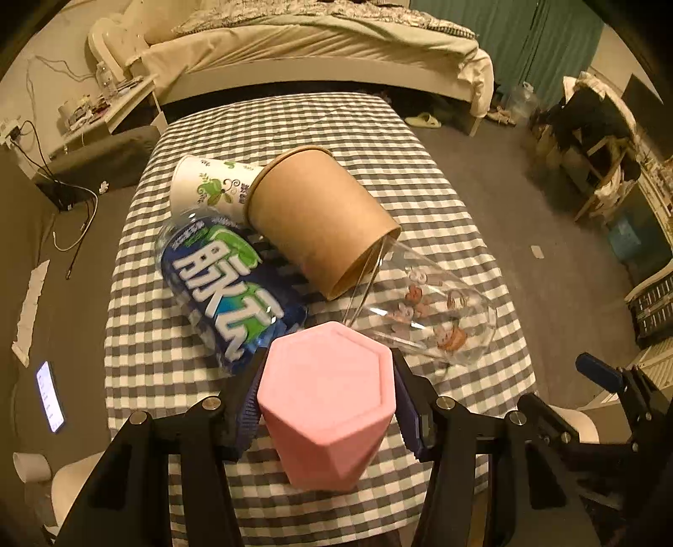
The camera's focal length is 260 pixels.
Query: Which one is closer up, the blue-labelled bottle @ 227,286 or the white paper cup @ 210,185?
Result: blue-labelled bottle
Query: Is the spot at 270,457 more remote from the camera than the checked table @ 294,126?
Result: no
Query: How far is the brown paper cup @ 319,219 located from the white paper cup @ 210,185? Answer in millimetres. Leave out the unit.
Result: 99
